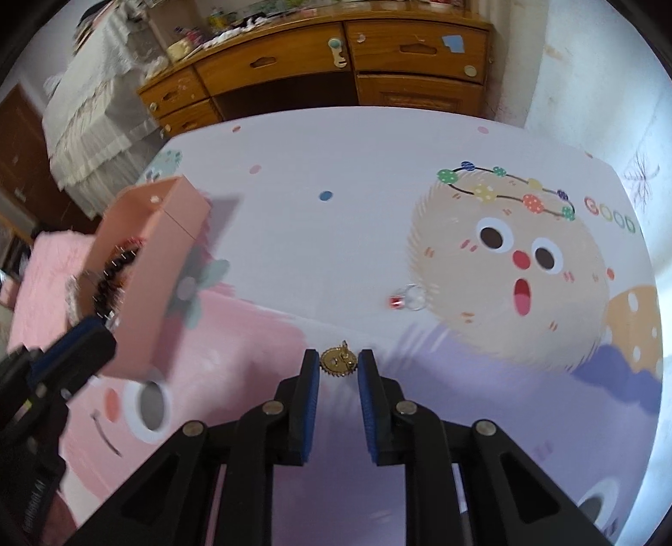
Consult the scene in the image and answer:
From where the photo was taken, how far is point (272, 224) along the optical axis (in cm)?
20.1

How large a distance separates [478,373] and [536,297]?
0.07m

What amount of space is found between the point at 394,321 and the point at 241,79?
0.84 m

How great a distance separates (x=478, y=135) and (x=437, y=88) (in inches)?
18.60

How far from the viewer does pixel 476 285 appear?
14.9 centimetres

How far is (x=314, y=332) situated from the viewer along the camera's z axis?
0.515ft

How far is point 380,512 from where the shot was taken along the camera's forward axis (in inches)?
3.96

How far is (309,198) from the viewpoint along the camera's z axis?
205 millimetres

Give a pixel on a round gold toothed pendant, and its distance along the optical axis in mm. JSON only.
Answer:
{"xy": [338, 363], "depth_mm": 123}

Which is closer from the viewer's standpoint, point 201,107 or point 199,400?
point 199,400

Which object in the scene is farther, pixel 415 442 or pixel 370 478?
pixel 370 478

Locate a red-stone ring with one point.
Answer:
(408,299)

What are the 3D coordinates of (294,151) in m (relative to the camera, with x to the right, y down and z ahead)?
(-0.041, -0.120, 0.239)

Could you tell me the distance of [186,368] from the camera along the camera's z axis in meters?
0.16

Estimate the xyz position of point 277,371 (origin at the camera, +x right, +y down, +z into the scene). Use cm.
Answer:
(-3.6, 6.0, 15.0)

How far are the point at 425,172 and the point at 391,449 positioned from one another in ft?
0.65

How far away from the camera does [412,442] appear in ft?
0.20

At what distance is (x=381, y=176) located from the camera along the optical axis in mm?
202

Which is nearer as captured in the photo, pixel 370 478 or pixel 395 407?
pixel 395 407
